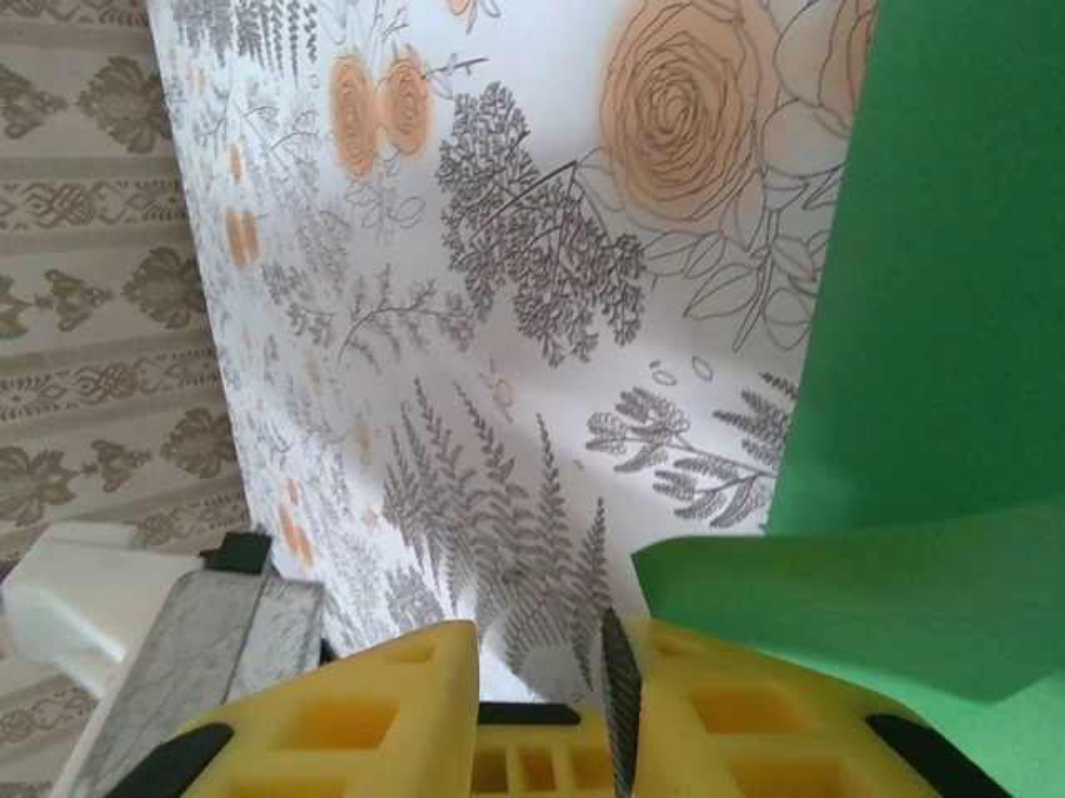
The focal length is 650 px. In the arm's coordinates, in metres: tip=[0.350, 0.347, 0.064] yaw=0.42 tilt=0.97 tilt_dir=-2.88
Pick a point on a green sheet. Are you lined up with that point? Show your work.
Green sheet: at (926, 441)
Where the gripper would land if it went straight down: (752, 545)
Gap right in the image ~ 0.026 m
Gap up in the image ~ 0.028 m
Image right, in the arm's axes = (cos(yaw), sin(yaw)) = (cos(0.42), sin(0.42)) = (0.913, 0.408)
Image up, in the arm's axes = (-sin(yaw), cos(yaw)) = (-0.408, 0.913)
Move = gap right * image right + gap up * image up = 0.026 * (0.913, 0.408) + 0.028 * (-0.408, 0.913) = (0.012, 0.036) m
Target = tip + move = (0.350, 0.347) + (0.012, 0.036) = (0.362, 0.383) m
Distance to move = sqrt(0.012**2 + 0.036**2) = 0.038 m
Lined up (within 0.02 m)? 0.038 >= 0.02, so no
